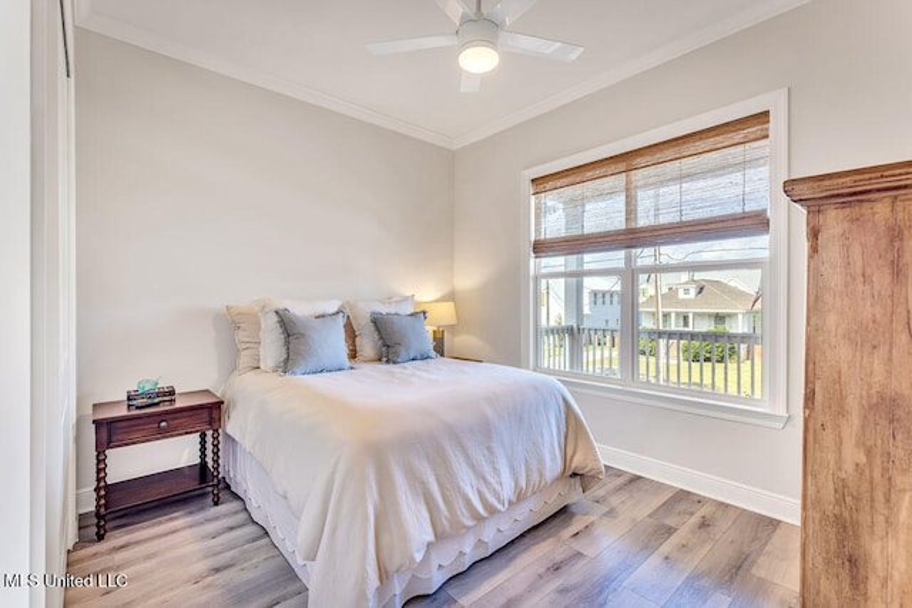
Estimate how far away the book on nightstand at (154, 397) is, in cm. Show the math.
Edge pixels: (126, 400), (176, 394)
Actual span ≈ 28.0 cm
Span in the image = √((176 - 126)² + (400 - 394)²) = 50 px
Focal length ≈ 410 px
Distance from the camera = focal length · actual span / span in the image = 410 · 28.0 / 50 = 229.6 cm
